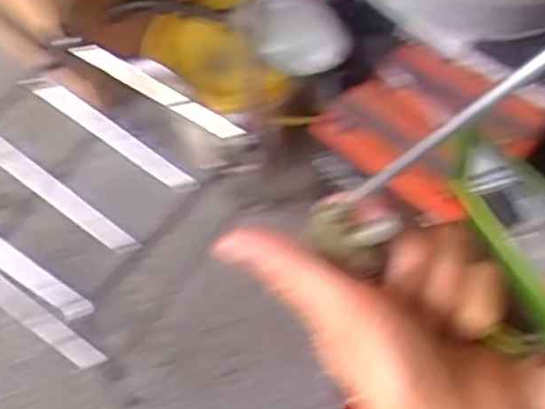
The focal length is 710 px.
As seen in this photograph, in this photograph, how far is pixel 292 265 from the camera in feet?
0.94

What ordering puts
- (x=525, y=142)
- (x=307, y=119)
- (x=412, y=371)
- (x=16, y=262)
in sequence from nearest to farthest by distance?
(x=412, y=371), (x=16, y=262), (x=525, y=142), (x=307, y=119)

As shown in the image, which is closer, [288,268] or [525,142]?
[288,268]

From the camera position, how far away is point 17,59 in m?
0.95

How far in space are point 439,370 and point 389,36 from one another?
24.15 inches

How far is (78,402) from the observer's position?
78.1 centimetres

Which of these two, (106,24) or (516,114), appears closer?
(516,114)

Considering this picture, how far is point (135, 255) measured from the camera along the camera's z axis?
2.144 feet

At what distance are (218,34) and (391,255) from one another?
1.948 ft

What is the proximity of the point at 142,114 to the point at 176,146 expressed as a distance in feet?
0.19

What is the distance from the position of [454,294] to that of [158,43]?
0.64 meters

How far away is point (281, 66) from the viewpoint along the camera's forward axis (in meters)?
0.85

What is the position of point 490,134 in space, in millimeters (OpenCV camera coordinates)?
(222, -71, 730)

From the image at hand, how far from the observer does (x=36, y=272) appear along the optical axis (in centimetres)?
64.6

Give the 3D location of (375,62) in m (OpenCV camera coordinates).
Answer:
(0.117, -0.159, 0.806)

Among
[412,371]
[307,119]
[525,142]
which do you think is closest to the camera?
[412,371]

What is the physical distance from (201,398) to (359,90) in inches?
15.01

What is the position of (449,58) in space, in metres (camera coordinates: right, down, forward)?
(0.199, -0.165, 0.808)

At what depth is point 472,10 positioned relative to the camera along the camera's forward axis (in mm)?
688

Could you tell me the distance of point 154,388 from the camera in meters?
0.79

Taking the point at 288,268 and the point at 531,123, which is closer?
the point at 288,268

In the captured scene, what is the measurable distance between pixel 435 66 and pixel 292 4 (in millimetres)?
175

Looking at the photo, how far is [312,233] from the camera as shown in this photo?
30.2 cm
